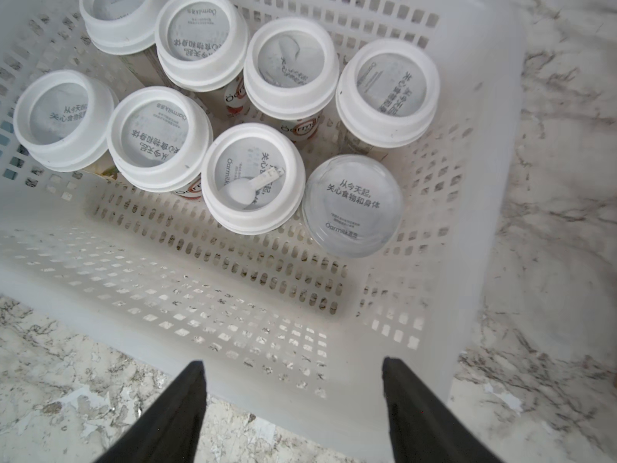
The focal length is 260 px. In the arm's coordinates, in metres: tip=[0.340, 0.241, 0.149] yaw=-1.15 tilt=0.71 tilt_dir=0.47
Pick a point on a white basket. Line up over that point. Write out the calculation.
White basket: at (292, 319)
Where the gripper would land: (294, 342)
Error right in the image ≈ -0.002 m
Error up in the image ≈ 0.012 m
Image right, in the arm's axes = (cos(yaw), sin(yaw)) = (cos(-1.15), sin(-1.15)) = (0.408, -0.913)
Image up, in the arm's axes = (-sin(yaw), cos(yaw)) = (0.913, 0.408)
Move = error right × image right + error up × image up = -0.002 × (0.408, -0.913) + 0.012 × (0.913, 0.408) = (0.010, 0.007) m
Goal = tip + move = (0.340, 0.241) + (0.010, 0.007) = (0.350, 0.248) m
Length of the move = √(0.010² + 0.007²) = 0.012 m
Lined up before moving (within 0.02 m)? 0.012 < 0.02, so yes
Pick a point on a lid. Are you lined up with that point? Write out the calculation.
Lid: at (352, 206)
Where the gripper would land: (294, 342)
Error right in the image ≈ 0.041 m
Error up in the image ≈ 0.088 m
Image right, in the arm's axes = (cos(yaw), sin(yaw)) = (cos(-1.15), sin(-1.15)) = (0.408, -0.913)
Image up, in the arm's axes = (-sin(yaw), cos(yaw)) = (0.913, 0.408)
Move = error right × image right + error up × image up = 0.041 × (0.408, -0.913) + 0.088 × (0.913, 0.408) = (0.097, -0.002) m
Goal = tip + move = (0.340, 0.241) + (0.097, -0.002) = (0.437, 0.239) m
Length of the move = √(0.097² + (-0.002)²) = 0.097 m
Lined up (within 0.02 m)? 0.097 ≥ 0.02, so no
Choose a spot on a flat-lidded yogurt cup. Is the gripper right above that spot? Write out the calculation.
Flat-lidded yogurt cup: at (292, 66)
Where the gripper would land: (294, 342)
Error right in the image ≈ -0.001 m
Error up in the image ≈ 0.174 m
Image right, in the arm's axes = (cos(yaw), sin(yaw)) = (cos(-1.15), sin(-1.15)) = (0.408, -0.913)
Image up, in the arm's axes = (-sin(yaw), cos(yaw)) = (0.913, 0.408)
Move = error right × image right + error up × image up = -0.001 × (0.408, -0.913) + 0.174 × (0.913, 0.408) = (0.158, 0.072) m
Goal = tip + move = (0.340, 0.241) + (0.158, 0.072) = (0.498, 0.313) m
Length of the move = √(0.158² + 0.072²) = 0.174 m
Lined up (within 0.02 m)? 0.174 ≥ 0.02, so no
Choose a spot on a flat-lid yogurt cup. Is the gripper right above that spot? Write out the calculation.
Flat-lid yogurt cup: at (159, 132)
Where the gripper would land: (294, 342)
Error right in the image ≈ -0.093 m
Error up in the image ≈ 0.130 m
Image right, in the arm's axes = (cos(yaw), sin(yaw)) = (cos(-1.15), sin(-1.15)) = (0.408, -0.913)
Image up, in the arm's axes = (-sin(yaw), cos(yaw)) = (0.913, 0.408)
Move = error right × image right + error up × image up = -0.093 × (0.408, -0.913) + 0.130 × (0.913, 0.408) = (0.081, 0.138) m
Goal = tip + move = (0.340, 0.241) + (0.081, 0.138) = (0.421, 0.379) m
Length of the move = √(0.081² + 0.138²) = 0.160 m
Lined up (within 0.02 m)? 0.160 ≥ 0.02, so no
